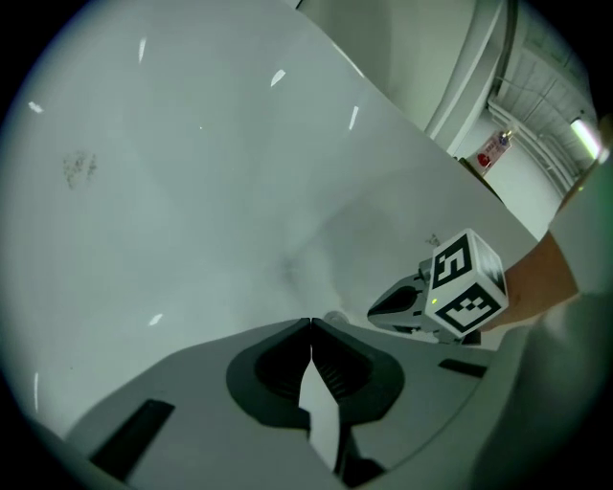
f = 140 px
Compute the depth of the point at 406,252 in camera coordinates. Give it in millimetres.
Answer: 305 mm
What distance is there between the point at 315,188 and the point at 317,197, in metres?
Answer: 0.021 m
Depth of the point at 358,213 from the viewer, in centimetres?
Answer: 30.5 cm
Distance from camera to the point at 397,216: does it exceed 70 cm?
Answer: No
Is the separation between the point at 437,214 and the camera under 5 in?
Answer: No
